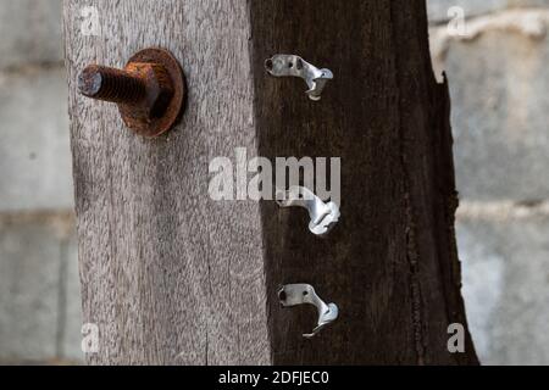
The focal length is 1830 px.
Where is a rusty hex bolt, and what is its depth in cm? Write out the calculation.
Position in the image: (140, 90)
Opposite edges: (79, 76), (183, 100)
Apparent size = sqrt((183 - 79)**2 + (100 - 76)**2) = 107 px
Physical size ~ 4.8 cm
Depth = focal length * physical size / apparent size = 1830 * 4.8 / 107 = 82.1 cm
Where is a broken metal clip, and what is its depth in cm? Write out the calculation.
Position in the image: (299, 71)
Opposite edges: (269, 59), (325, 84)
Apparent size = sqrt((325 - 269)**2 + (84 - 59)**2) = 61 px
Physical size ~ 2.7 cm
Depth = focal length * physical size / apparent size = 1830 * 2.7 / 61 = 81.0 cm
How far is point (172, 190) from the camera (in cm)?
83.0
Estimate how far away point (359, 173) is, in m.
0.859
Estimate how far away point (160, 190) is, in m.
0.835
